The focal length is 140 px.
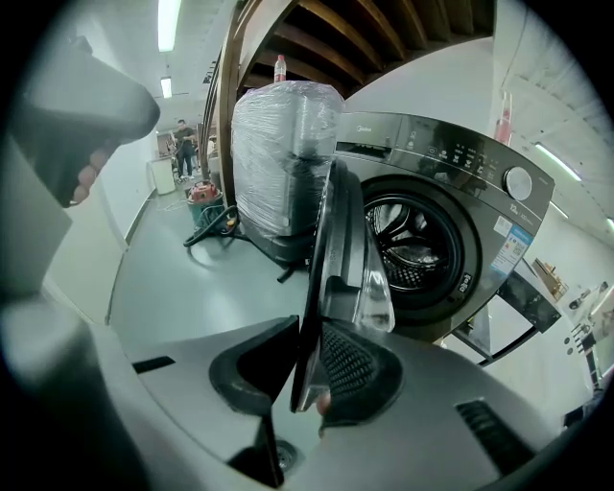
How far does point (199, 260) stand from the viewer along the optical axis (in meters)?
0.962

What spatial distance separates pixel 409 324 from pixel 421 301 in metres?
0.109

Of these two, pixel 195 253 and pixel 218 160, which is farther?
pixel 218 160

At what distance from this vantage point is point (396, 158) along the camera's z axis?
0.950 feet

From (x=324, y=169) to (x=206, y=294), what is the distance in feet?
3.418

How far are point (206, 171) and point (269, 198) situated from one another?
2.961 meters

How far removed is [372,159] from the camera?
1.103 feet

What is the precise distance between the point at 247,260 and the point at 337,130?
960 millimetres

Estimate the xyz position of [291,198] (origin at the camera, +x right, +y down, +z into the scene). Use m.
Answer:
(-0.101, -0.264, 0.746)

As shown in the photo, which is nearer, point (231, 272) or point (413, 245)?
point (413, 245)

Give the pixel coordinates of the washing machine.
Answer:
[451, 183]

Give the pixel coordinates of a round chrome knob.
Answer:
[518, 183]

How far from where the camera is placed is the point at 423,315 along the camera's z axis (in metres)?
0.372

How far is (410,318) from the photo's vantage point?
0.413 metres

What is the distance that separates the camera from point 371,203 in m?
0.392

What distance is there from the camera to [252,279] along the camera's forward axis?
89.3cm

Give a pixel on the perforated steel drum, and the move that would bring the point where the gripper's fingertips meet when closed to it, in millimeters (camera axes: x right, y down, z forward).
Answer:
(413,254), offset (587, -12, 611)

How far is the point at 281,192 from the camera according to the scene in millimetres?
730

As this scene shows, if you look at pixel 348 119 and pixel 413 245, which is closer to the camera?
pixel 348 119

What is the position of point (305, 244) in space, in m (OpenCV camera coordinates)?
(-0.030, -0.021, 0.937)
